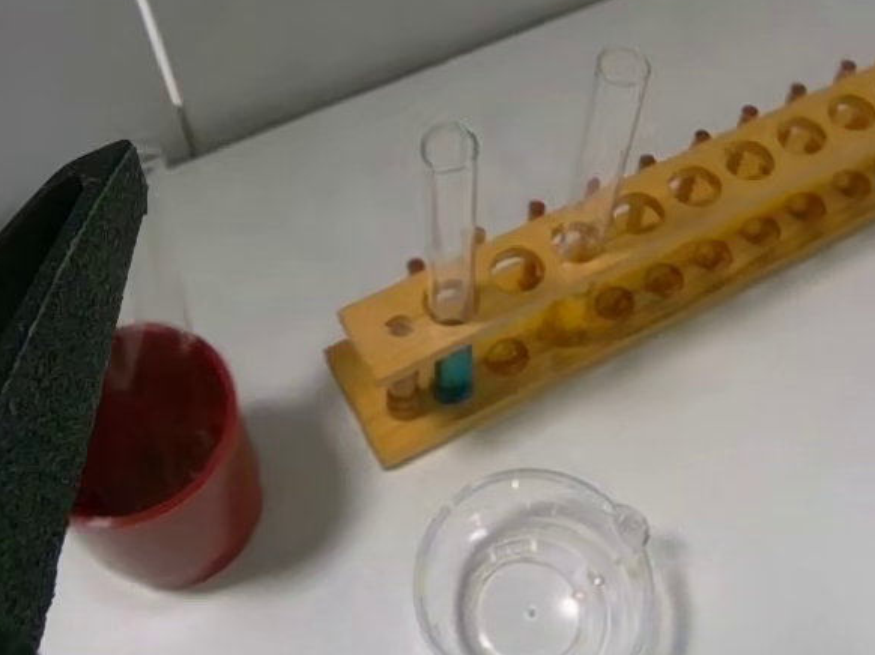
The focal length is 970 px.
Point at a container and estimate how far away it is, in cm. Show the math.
Location: (532, 609)
Endpoints: (414, 582), (663, 598)
Span in the image = √((663 − 414)² + (598 − 582)²) = 250 px
True span ≈ 10.2 cm
Depth = focal length × true span / span in the image = 970 × 10.2 / 250 = 39.6 cm
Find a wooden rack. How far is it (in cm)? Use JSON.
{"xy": [838, 119], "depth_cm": 45.4}
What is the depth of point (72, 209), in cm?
10.7
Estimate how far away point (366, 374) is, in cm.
45.3
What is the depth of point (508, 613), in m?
0.39
